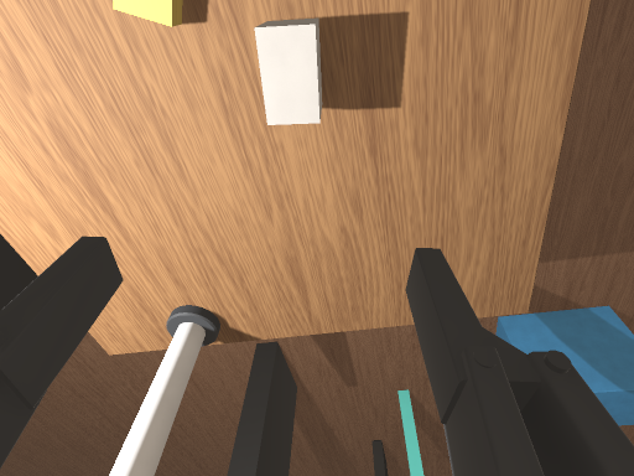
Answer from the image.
Checking the block seen at (290, 71) against the spot at pixel (126, 366), the farther from the camera turns out to be the spot at pixel (126, 366).
Straight-line distance, the spot at pixel (614, 197) to the spot at pixel (290, 89): 170 cm.
The range offset of the spot at pixel (614, 197) beyond the spot at pixel (316, 200) is 99 cm.
Measured from the camera, the spot at pixel (618, 155) is 135 cm away.
Looking through the camera, the spot at pixel (62, 135) is about 43 cm away.
Looking at the spot at pixel (91, 216) and the spot at pixel (290, 89), the one further back is the spot at pixel (91, 216).
